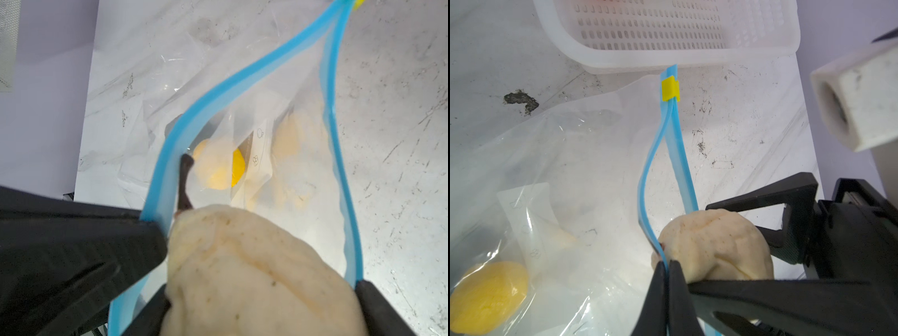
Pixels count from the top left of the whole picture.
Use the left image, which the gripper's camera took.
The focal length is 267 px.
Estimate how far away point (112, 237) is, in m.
0.081
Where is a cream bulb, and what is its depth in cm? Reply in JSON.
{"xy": [260, 284], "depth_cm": 7.2}
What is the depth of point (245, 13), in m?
0.309
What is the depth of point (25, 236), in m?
0.072
